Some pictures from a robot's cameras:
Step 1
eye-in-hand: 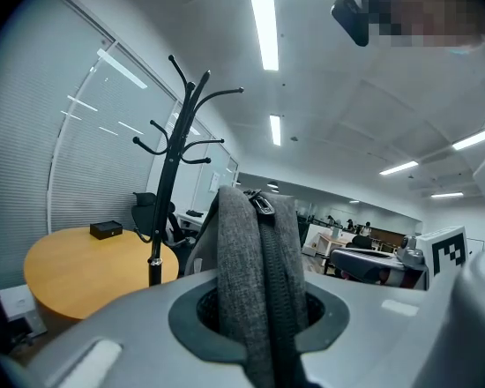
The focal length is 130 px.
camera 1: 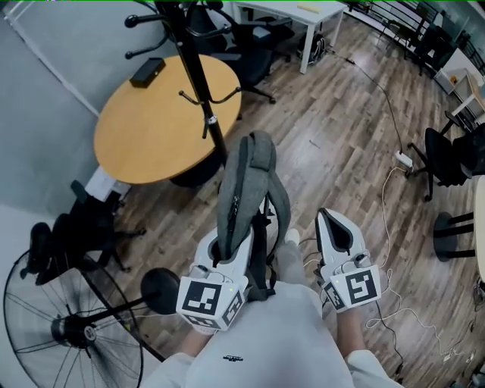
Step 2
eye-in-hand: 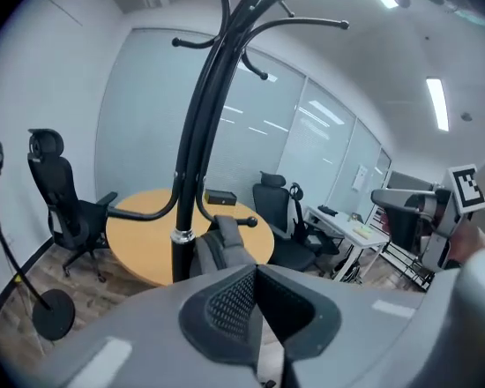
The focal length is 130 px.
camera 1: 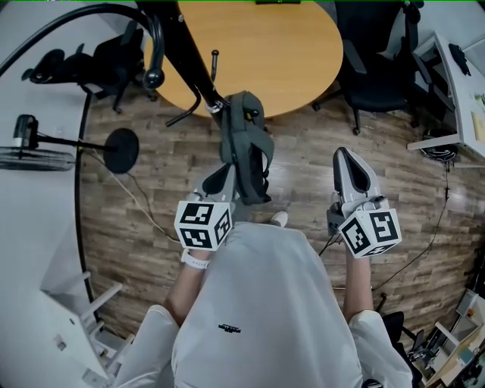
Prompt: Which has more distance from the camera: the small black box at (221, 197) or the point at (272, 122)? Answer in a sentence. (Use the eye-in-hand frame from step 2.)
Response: Between the small black box at (221, 197) and the point at (272, 122), the one that lies farther from the camera is the point at (272, 122).

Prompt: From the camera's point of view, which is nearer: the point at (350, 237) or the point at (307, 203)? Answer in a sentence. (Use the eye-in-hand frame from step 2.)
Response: Between the point at (307, 203) and the point at (350, 237), the nearer to the camera turns out to be the point at (350, 237).

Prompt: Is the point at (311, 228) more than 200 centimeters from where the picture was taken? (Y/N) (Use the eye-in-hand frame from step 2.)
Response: N

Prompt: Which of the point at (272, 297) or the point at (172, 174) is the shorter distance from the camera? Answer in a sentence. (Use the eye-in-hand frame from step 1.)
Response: Out of the point at (272, 297) and the point at (172, 174), closest to the camera is the point at (272, 297).

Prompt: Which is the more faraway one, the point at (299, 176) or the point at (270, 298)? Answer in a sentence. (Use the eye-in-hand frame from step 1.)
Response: Of the point at (299, 176) and the point at (270, 298), the one farther from the camera is the point at (299, 176).

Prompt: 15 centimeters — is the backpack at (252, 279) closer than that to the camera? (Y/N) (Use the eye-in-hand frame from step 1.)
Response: Y

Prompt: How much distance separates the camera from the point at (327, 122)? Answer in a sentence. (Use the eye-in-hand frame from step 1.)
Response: The z-distance from the camera to the point at (327, 122) is 271 centimeters.

